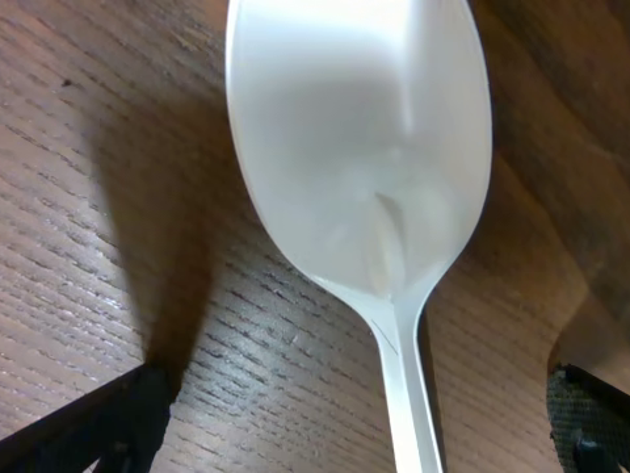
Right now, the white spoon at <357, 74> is 0.066m from the gripper tips.
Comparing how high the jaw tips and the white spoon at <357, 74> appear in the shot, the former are lower.
